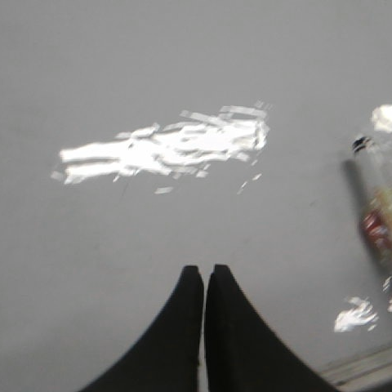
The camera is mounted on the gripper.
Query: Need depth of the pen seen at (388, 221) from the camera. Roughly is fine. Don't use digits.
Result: twenty-six centimetres
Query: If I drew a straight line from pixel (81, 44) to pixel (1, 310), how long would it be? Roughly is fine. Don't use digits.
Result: eighteen centimetres
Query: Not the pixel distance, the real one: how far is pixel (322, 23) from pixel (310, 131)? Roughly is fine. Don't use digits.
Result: twelve centimetres
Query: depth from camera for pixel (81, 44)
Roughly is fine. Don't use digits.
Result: twenty-eight centimetres
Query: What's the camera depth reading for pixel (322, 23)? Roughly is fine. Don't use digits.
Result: thirty-five centimetres
